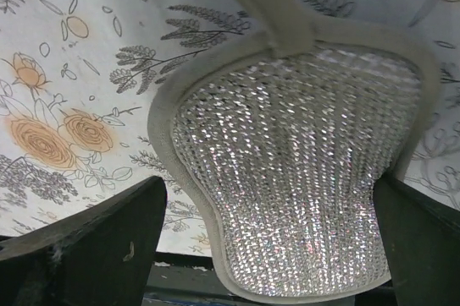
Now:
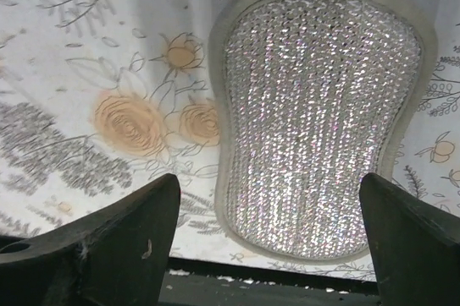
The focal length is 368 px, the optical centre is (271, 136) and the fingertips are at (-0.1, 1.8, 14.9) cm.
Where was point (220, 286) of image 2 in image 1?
[200, 275]
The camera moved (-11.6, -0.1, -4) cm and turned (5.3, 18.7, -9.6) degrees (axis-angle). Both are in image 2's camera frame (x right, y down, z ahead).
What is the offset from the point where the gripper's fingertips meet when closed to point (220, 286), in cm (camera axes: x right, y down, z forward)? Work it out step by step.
Same point in image 1: (200, 275)
Lens distortion: small
With the camera's turn undone = (200, 275) rotated by (-5.3, -18.7, 9.6) degrees = (24, 311)
Disparity in x = 24 − 220 = -196 px
Pixels from centre = 24 − 271 = -247 px
Depth = (focal length × move right − pixels from centre × move ahead) ÷ disparity = (368 × (-11.6) − (-247) × (-4)) ÷ (-196) = (-4268.8 − 988) ÷ (-196) = -5256.8 ÷ (-196) = 26.8 cm
Right of the camera = (x − centre x) × depth ÷ focal length = (220 − 271) × 26.8 ÷ 368 = -3.7 cm
Down from the camera = (y − centre y) × depth ÷ focal length = (286 − 136) × 26.8 ÷ 368 = 10.9 cm
Offset = (right, down, depth) − fingertips = (-3.7, 10.9, 26.8) − (-0.1, 1.8, 14.9) = (-3.6, 9.1, 11.9) cm
Between the fingers? no
